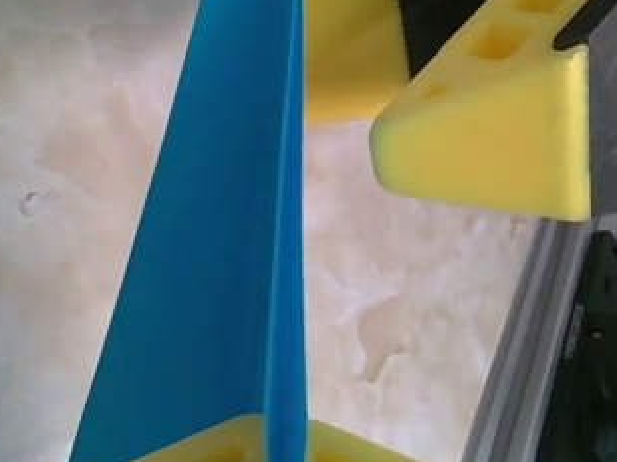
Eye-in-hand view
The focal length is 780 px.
How far is point (393,161) from where the picture was taken? Tell me briefly.
Its depth is about 5.0in.

If I'm looking through this camera, how far away is point (30,280)? Tell me briefly.
Approximately 8.7in.

From where the camera stands, is point (568,443) or point (98,268) closer? Tell me briefly.
Point (98,268) is closer.

